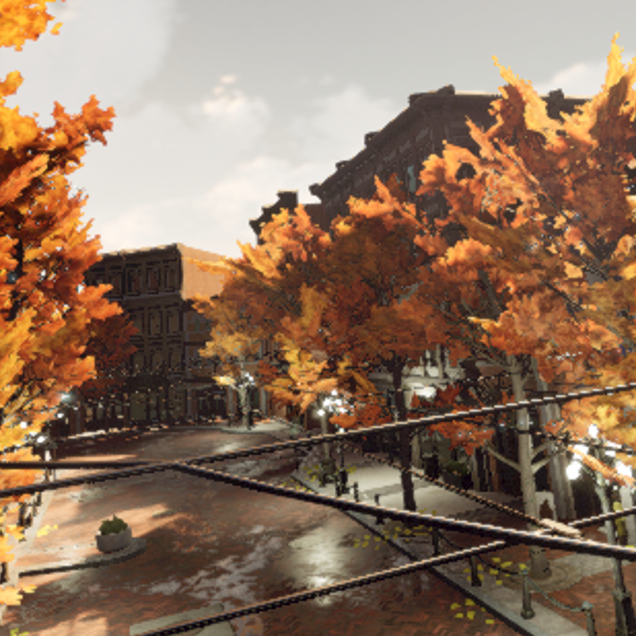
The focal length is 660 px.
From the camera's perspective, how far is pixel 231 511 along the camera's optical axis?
26.3 meters

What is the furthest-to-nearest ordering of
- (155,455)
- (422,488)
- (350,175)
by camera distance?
(155,455) → (350,175) → (422,488)

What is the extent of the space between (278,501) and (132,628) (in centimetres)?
1048

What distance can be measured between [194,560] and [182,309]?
121 feet

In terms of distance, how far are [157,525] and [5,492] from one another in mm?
24430

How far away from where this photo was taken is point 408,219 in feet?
56.1

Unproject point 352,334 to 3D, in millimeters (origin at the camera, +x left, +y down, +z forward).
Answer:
(-1099, 330, 19829)

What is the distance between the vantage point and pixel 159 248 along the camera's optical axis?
186 feet

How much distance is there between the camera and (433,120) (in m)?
23.9

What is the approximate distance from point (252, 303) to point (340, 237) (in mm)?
9993

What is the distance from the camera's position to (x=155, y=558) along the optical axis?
2182 cm

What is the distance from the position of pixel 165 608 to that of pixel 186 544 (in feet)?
16.8

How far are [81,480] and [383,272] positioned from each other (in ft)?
54.7

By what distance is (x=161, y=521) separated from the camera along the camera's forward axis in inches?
1029

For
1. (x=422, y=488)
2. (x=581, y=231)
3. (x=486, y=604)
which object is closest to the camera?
(x=581, y=231)

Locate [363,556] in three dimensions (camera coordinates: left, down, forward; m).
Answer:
(-1.34, 6.23, 19.44)

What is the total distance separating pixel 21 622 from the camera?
18182 mm

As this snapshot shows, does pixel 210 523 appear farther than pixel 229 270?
No

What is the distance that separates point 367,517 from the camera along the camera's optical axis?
74.1 ft

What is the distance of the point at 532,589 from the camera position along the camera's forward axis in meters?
15.4

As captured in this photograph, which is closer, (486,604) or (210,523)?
(486,604)

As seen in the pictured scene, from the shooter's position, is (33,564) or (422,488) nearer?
(33,564)

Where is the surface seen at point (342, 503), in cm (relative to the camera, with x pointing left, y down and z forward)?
(-9, 56, 223)
